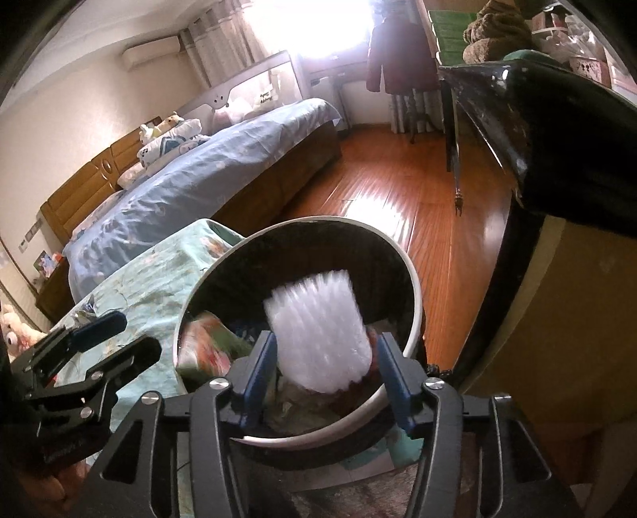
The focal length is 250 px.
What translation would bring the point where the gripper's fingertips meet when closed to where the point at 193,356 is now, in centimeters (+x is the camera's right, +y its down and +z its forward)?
(-9.6, 2.4, 2.4)

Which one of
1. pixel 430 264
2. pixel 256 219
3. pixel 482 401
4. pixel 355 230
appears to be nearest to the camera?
pixel 482 401

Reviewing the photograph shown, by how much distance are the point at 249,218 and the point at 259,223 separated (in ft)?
0.263

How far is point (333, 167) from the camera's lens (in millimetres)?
1639

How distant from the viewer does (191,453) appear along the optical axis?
1.72 inches

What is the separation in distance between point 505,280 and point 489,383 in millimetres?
114

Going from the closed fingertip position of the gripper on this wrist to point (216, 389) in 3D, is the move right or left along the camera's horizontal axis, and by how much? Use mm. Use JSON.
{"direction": "left", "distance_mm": 38}

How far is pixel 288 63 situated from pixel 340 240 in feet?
6.069

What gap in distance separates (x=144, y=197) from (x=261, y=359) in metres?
0.833

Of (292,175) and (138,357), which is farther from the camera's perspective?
(292,175)

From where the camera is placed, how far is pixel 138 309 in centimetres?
27.8

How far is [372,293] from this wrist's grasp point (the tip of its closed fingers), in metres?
0.112

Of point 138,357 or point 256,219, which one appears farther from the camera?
point 256,219

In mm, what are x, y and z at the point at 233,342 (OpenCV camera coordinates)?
(-78, 60, 198)

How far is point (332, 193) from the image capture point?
1366 millimetres

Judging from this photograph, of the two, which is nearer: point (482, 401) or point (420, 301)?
point (482, 401)

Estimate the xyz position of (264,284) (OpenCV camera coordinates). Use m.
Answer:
(-0.064, 0.012, 0.260)

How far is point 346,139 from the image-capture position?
81.69 inches

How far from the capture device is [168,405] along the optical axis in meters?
0.064

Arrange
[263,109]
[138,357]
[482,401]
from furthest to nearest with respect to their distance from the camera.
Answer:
[263,109] → [138,357] → [482,401]

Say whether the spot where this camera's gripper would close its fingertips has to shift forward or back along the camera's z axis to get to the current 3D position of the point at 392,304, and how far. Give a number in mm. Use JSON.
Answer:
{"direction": "forward", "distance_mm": 70}

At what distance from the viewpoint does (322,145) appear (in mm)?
1471

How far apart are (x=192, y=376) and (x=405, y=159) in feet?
5.653

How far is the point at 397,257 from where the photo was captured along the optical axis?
0.176m

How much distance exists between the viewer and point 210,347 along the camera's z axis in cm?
17.3

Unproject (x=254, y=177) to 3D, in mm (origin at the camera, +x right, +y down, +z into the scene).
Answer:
(-300, -418, 981)

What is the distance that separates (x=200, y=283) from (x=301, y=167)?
49.52 inches
